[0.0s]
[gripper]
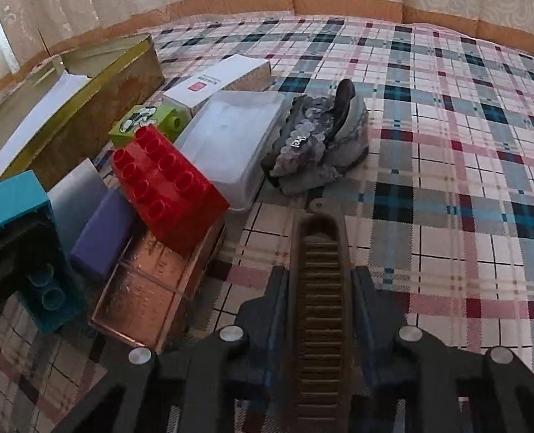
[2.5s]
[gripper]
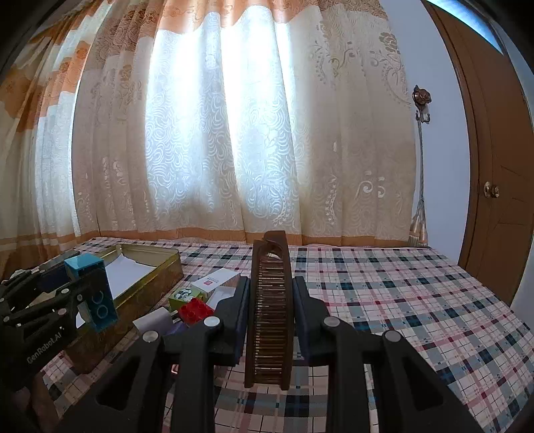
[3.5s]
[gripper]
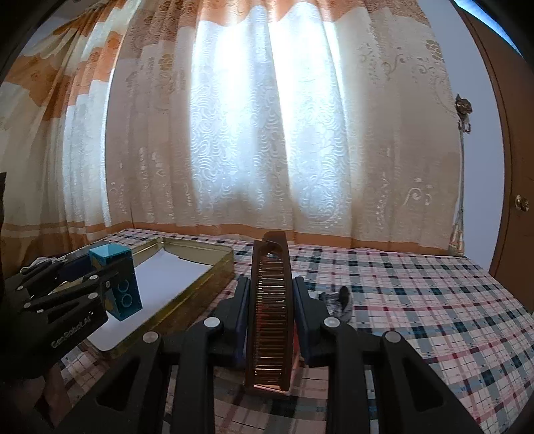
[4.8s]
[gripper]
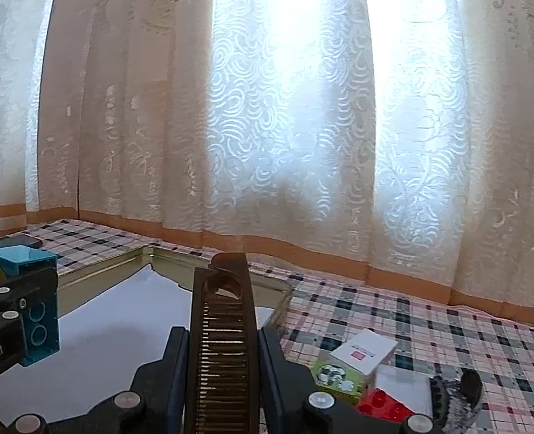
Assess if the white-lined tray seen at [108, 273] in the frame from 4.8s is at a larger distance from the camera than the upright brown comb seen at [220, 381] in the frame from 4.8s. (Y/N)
Y
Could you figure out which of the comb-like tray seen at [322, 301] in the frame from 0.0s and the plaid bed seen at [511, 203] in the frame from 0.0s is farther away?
the plaid bed
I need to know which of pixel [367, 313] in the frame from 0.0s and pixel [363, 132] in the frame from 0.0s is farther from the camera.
pixel [363, 132] in the frame from 0.0s
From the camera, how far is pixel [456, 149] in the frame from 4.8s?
41.2 cm
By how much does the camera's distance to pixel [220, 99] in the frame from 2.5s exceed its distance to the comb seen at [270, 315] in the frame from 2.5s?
31.6 cm
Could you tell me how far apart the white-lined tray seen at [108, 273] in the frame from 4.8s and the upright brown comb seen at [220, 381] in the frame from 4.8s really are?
29.4 cm
